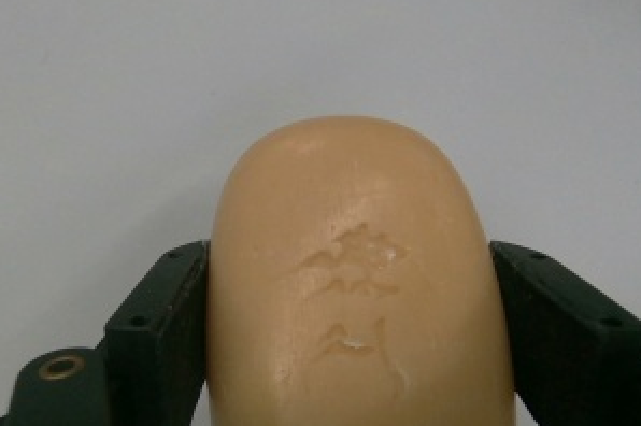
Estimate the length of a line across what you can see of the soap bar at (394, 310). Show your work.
Actual size ≈ 5.3 cm
Edges: (209, 310), (502, 310)
Size in the image = 502 - 209 = 293 px
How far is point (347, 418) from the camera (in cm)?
7.2
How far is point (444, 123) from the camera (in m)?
0.190
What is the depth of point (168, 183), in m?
0.182
